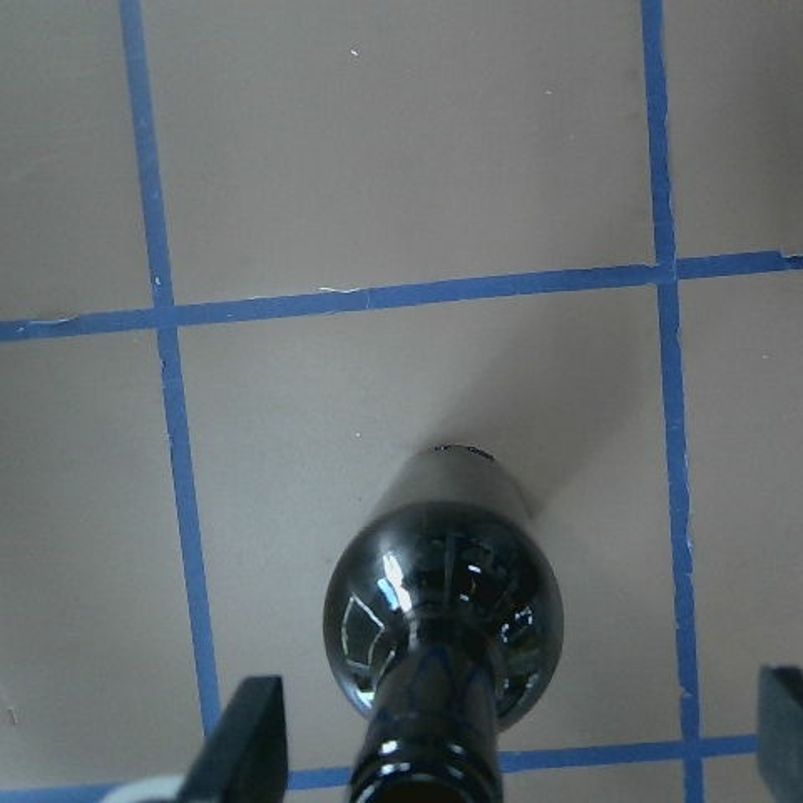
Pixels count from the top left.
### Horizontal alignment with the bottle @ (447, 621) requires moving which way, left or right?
I'm going with left.

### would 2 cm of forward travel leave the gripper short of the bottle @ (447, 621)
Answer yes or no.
yes

